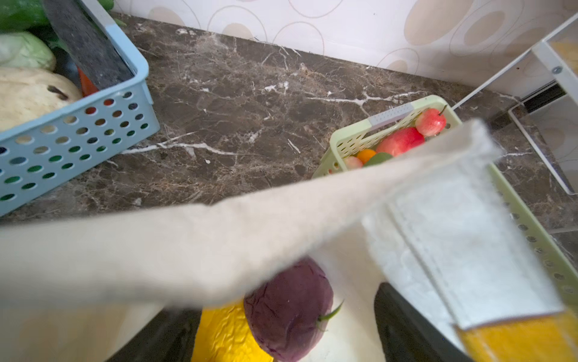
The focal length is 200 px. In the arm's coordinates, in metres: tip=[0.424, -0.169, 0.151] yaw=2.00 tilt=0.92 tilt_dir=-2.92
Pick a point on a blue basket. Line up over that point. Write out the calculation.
Blue basket: at (59, 145)
Where the gripper would land: (250, 288)
Gap right in the image ≈ -0.172 m
Gap up in the image ≈ 0.105 m
Image right, in the arm's axes = (cos(yaw), sin(yaw)) = (cos(2.00), sin(2.00)) = (-0.416, 0.909)
Image up, in the arm's axes = (-sin(yaw), cos(yaw)) = (-0.909, -0.416)
Move = gap right × image right + gap up × image up = -0.172 × (-0.416, 0.909) + 0.105 × (-0.909, -0.416) = (-0.024, -0.200) m
Target = tip + move = (0.424, -0.169) + (-0.024, -0.200) = (0.400, -0.369) m
Distance to move = √((-0.024)² + (-0.200)²) = 0.201 m
Already lined up (within 0.02 m)? 0.201 ≥ 0.02, so no
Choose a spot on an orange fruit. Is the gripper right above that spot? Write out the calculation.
Orange fruit: at (225, 342)
Where the gripper would land: (250, 288)
Gap right in the image ≈ -0.022 m
Gap up in the image ≈ -0.029 m
Image right, in the arm's axes = (cos(yaw), sin(yaw)) = (cos(2.00), sin(2.00)) = (-0.416, 0.909)
Image up, in the arm's axes = (-sin(yaw), cos(yaw)) = (-0.909, -0.416)
Move = gap right × image right + gap up × image up = -0.022 × (-0.416, 0.909) + (-0.029) × (-0.909, -0.416) = (0.036, -0.008) m
Target = tip + move = (0.424, -0.169) + (0.036, -0.008) = (0.460, -0.177) m
Distance to move = √(0.036² + (-0.008)²) = 0.037 m
Lined up (within 0.02 m)? 0.037 ≥ 0.02, so no
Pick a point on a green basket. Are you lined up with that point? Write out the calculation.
Green basket: at (348, 141)
Where the gripper would land: (250, 288)
Gap right in the image ≈ 0.092 m
Gap up in the image ≈ 0.141 m
Image right, in the arm's axes = (cos(yaw), sin(yaw)) = (cos(2.00), sin(2.00)) = (-0.416, 0.909)
Image up, in the arm's axes = (-sin(yaw), cos(yaw)) = (-0.909, -0.416)
Move = gap right × image right + gap up × image up = 0.092 × (-0.416, 0.909) + 0.141 × (-0.909, -0.416) = (-0.166, 0.025) m
Target = tip + move = (0.424, -0.169) + (-0.166, 0.025) = (0.258, -0.144) m
Distance to move = √((-0.166)² + 0.025²) = 0.168 m
Lined up (within 0.02 m)? 0.168 ≥ 0.02, so no
